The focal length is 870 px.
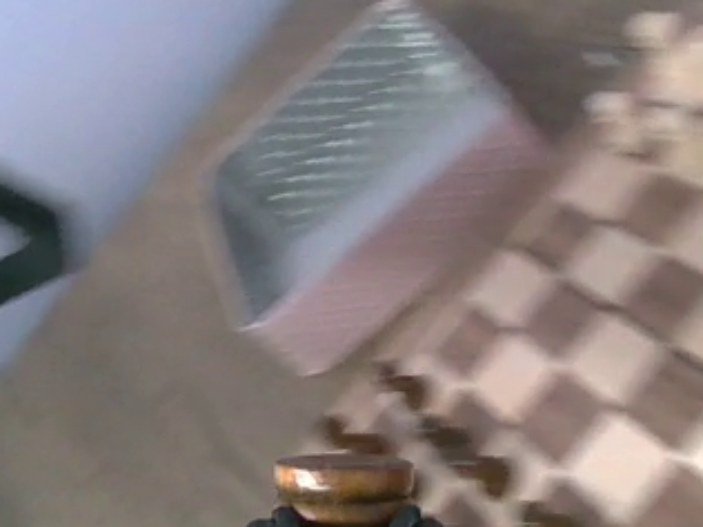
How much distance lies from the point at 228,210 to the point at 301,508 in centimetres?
47.5

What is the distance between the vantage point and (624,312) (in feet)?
1.07

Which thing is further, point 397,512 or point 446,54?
point 446,54

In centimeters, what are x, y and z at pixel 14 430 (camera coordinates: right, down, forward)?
(-25.7, 12.7, 65.4)

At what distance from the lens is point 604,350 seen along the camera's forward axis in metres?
0.32

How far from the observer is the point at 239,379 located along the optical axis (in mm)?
504

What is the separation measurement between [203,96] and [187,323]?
1.047 ft

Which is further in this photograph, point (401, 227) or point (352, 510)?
point (401, 227)

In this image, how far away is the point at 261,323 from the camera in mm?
429

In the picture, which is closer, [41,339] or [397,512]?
[397,512]

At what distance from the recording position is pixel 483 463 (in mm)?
317

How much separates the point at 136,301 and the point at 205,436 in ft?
0.59

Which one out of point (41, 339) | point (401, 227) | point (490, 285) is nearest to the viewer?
point (490, 285)

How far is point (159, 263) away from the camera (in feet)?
2.12

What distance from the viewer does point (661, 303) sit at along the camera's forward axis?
31.9cm

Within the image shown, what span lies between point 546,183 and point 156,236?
373 mm

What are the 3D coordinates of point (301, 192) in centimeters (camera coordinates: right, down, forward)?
(-3.3, -4.7, 57.4)

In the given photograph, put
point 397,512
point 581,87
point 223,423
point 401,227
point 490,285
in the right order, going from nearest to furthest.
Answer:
point 397,512 → point 490,285 → point 401,227 → point 581,87 → point 223,423

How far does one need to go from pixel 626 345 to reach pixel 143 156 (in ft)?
1.92

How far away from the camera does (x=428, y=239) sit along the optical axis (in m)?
0.43

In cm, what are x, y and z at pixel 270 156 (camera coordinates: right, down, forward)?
(-5.3, -7.0, 56.9)

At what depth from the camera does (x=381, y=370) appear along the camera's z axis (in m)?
0.40

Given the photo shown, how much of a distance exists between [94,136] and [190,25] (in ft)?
0.45
